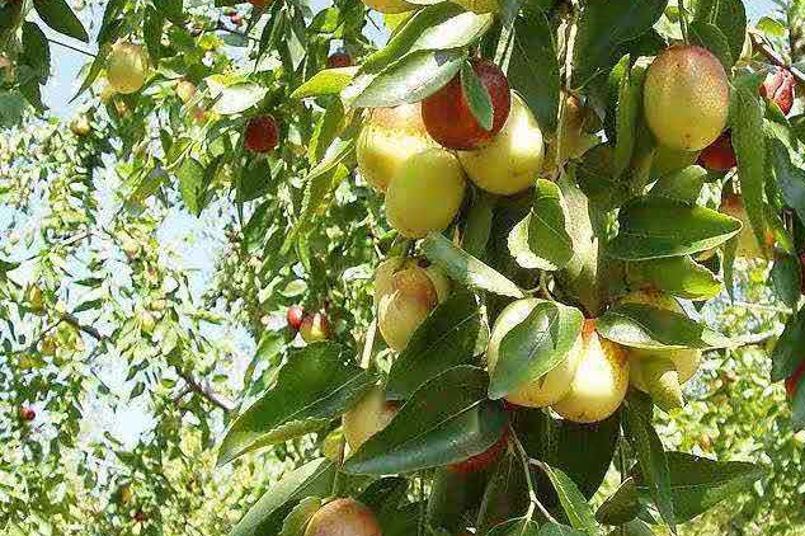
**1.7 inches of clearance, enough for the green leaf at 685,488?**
Yes

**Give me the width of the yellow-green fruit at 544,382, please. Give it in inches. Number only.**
1.2

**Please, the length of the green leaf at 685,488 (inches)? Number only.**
2.3

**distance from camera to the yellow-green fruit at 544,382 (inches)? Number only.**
20.6

